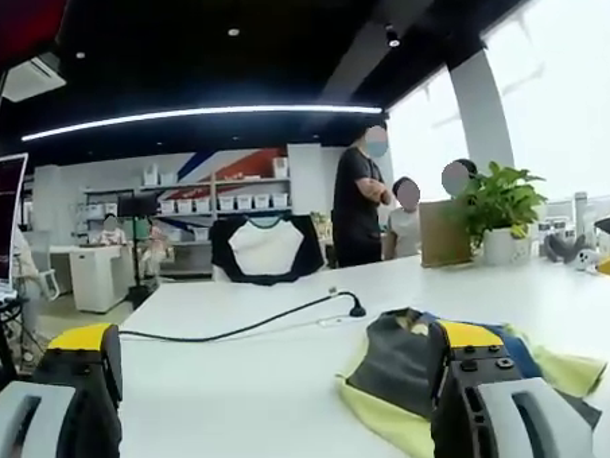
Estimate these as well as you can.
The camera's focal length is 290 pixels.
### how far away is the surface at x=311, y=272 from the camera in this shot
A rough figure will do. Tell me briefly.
I'd say 119 cm.

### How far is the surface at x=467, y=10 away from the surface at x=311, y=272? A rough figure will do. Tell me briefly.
approx 273 cm

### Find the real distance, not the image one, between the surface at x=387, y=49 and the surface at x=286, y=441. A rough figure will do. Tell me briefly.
About 338 cm, straight-line.

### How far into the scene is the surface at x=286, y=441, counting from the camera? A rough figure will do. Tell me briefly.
The camera is 22 cm from the surface at x=286, y=441.

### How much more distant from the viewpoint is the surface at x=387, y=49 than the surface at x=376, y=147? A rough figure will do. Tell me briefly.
That's about 77 cm.

